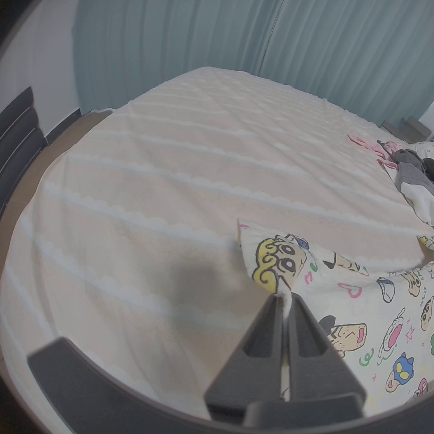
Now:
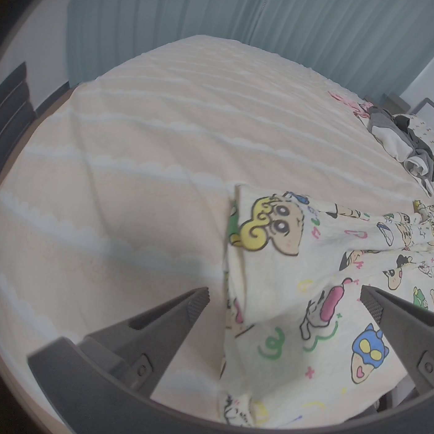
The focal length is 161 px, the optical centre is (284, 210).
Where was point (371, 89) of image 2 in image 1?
[389, 115]
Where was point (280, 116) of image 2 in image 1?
[283, 227]
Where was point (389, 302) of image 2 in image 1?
on the gripper
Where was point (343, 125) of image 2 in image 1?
[370, 197]
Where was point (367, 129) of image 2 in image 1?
[395, 186]
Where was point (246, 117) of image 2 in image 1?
[230, 251]
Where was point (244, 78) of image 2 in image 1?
[240, 145]
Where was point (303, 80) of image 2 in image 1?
[318, 123]
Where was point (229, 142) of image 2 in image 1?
[201, 327]
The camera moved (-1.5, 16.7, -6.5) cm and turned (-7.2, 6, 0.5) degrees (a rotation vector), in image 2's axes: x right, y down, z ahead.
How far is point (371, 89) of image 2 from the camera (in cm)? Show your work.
Same point in image 1: (389, 115)
Lens distortion: too large to triangulate
Estimated depth ≈ 134.7 cm
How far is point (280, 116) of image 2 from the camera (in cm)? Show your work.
Same point in image 1: (283, 227)
Lens distortion: too large to triangulate
Estimated depth ≈ 26.6 cm
